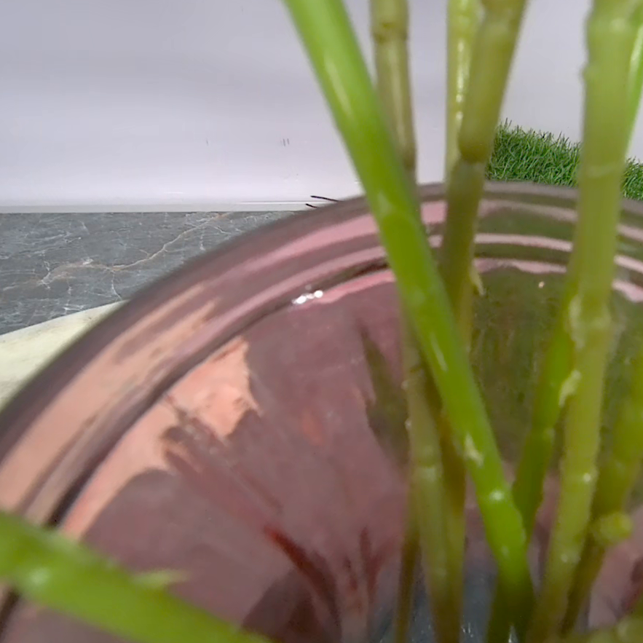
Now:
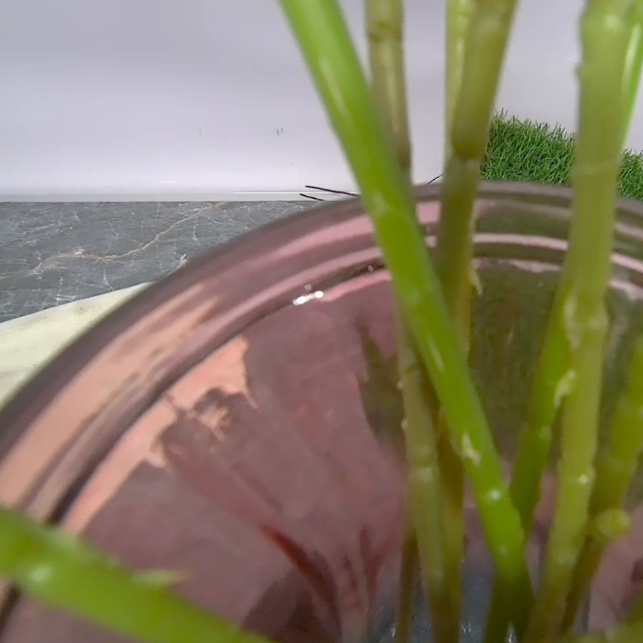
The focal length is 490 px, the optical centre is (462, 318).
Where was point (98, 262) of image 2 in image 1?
[106, 272]
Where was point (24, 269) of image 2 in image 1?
[33, 279]
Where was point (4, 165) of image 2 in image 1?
[13, 176]
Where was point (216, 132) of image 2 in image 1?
[223, 142]
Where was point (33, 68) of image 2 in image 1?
[44, 80]
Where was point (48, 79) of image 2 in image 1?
[58, 92]
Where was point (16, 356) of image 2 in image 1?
[24, 365]
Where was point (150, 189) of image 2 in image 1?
[157, 199]
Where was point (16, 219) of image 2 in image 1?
[25, 230]
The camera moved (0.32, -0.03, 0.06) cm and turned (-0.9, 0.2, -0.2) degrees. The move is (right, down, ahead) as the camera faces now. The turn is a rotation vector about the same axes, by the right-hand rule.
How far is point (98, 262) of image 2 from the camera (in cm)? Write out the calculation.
In image 1: (106, 272)
Lens distortion: small
With the camera's turn undone = (106, 272) rotated by (0.9, -0.2, 0.2) degrees = (103, 263)
Shift in x = 103 - 98 = 5 px, too small to triangulate
Depth ~ 36.0 cm
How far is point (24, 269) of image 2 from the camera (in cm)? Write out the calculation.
In image 1: (33, 279)
Lens distortion: small
With the camera's turn undone = (33, 279) rotated by (0.9, -0.2, 0.2) degrees = (30, 270)
Shift in x = 30 - 24 = 6 px, too small to triangulate
Depth ~ 34.9 cm
